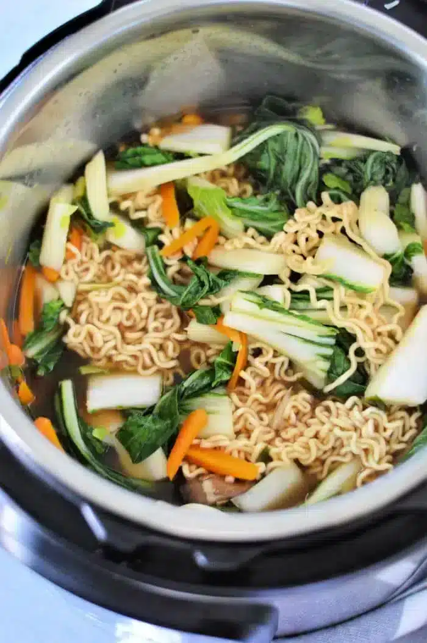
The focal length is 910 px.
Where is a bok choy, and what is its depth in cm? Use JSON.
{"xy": [229, 157], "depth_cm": 47.9}
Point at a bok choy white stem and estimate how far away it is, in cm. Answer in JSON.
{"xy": [189, 165], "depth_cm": 47.5}
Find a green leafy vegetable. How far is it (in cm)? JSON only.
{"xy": [171, 409], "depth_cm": 43.2}
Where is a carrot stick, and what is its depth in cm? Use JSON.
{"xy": [185, 439], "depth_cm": 42.8}
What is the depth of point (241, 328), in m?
0.446
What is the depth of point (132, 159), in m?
0.482
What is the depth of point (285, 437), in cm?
44.0
